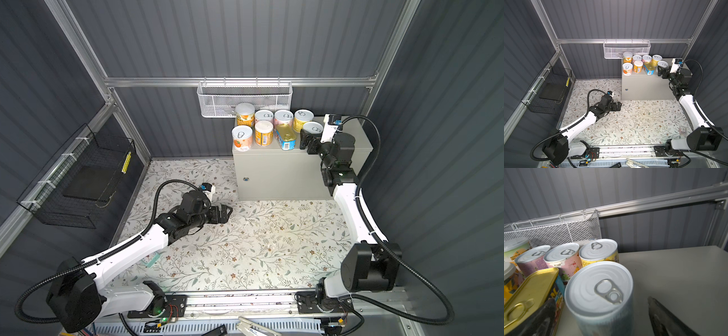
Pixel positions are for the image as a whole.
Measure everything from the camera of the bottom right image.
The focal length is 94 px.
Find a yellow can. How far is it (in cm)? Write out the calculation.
Position in the image: (599, 253)
Endpoints: (578, 254), (617, 249)
Span in pixels = sqrt((617 - 578)**2 + (254 - 249)**2) = 39 px
Real span ~ 7.0 cm
Depth = focal length * real span / span in pixels = 94 * 7.0 / 39 = 16.9 cm
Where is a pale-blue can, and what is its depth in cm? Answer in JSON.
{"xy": [599, 293], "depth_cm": 8.9}
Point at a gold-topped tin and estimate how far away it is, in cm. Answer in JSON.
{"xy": [531, 291], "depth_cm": 13.4}
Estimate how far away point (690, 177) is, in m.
0.270
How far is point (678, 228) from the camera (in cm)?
33.6
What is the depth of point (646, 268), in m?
0.197
